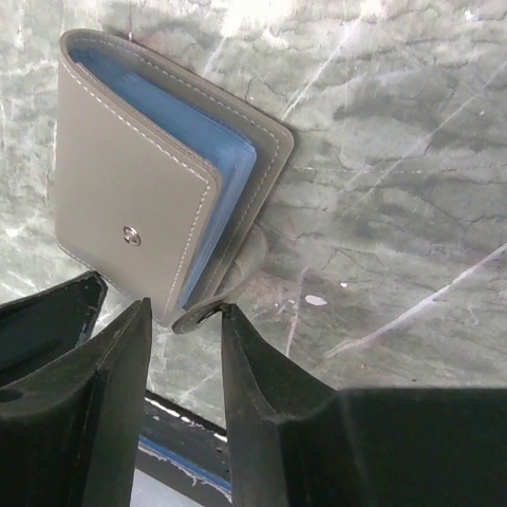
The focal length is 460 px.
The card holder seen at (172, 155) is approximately 0.086 m in width.
